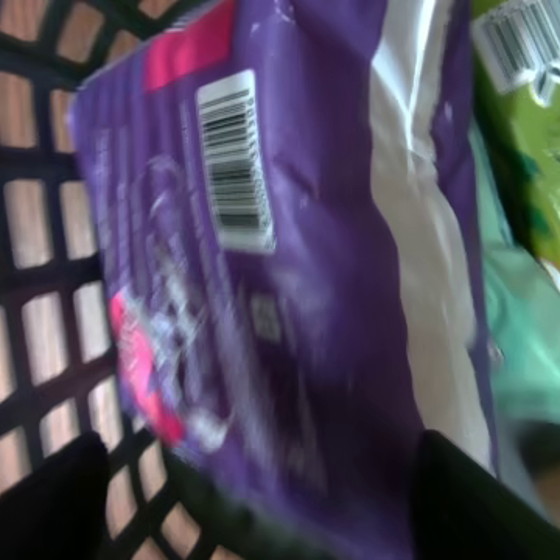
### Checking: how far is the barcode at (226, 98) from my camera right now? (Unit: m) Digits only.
0.095

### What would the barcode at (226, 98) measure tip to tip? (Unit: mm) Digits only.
32

